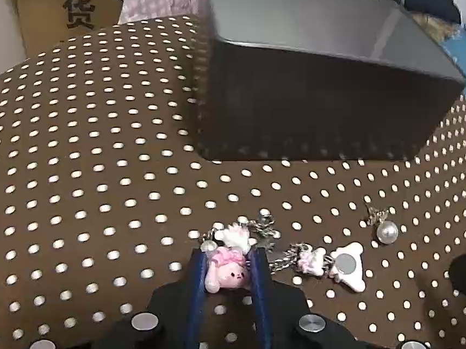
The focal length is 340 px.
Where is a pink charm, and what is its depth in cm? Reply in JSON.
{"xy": [228, 270], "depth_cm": 13.1}
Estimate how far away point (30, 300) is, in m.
0.11
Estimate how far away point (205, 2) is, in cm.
15.1
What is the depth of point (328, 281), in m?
0.14
